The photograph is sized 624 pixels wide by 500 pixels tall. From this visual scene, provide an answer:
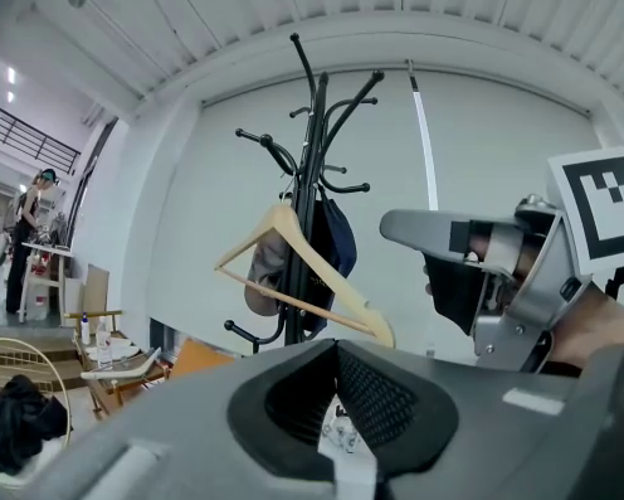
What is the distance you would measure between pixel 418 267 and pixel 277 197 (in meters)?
0.758

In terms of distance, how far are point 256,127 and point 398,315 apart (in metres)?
1.390

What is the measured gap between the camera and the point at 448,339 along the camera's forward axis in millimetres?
615

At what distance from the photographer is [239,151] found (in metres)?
1.139

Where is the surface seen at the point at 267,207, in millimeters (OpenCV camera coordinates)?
(-236, -223, 978)

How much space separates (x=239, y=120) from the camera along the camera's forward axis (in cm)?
122.4

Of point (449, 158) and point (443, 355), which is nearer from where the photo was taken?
point (443, 355)

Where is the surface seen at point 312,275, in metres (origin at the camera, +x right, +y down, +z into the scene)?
(0.001, 0.047, 0.353)

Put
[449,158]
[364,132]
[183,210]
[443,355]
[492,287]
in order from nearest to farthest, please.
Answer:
[492,287]
[443,355]
[449,158]
[364,132]
[183,210]

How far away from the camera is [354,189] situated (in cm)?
40.1

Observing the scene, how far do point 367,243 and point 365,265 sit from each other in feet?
0.306

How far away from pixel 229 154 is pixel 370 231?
1.056m

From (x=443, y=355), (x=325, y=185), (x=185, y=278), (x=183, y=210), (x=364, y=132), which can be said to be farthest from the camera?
(x=183, y=210)

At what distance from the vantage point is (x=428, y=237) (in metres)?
0.117

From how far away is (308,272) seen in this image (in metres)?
0.345

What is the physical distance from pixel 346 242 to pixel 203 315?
99.1cm

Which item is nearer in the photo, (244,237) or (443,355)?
(443,355)

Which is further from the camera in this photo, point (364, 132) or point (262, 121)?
point (262, 121)

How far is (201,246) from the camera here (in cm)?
107.5

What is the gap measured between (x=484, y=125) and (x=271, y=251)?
4.280 feet

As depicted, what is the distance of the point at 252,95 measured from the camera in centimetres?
126.5

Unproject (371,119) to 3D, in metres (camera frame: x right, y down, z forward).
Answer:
(0.318, -0.735, 0.898)

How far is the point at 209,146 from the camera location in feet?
4.148
